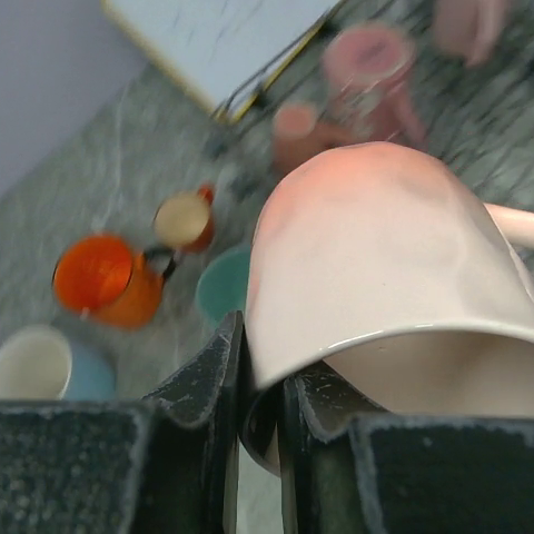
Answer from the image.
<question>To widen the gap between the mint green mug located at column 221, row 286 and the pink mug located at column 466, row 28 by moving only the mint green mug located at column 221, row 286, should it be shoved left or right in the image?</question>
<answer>left</answer>
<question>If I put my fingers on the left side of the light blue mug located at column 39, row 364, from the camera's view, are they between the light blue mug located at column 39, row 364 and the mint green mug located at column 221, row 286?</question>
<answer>no</answer>
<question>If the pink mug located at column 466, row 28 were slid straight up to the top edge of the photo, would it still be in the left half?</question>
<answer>no</answer>
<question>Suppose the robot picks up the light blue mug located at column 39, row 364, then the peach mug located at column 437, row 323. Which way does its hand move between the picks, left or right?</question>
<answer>right</answer>
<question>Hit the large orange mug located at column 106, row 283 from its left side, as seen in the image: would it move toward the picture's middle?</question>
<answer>yes</answer>
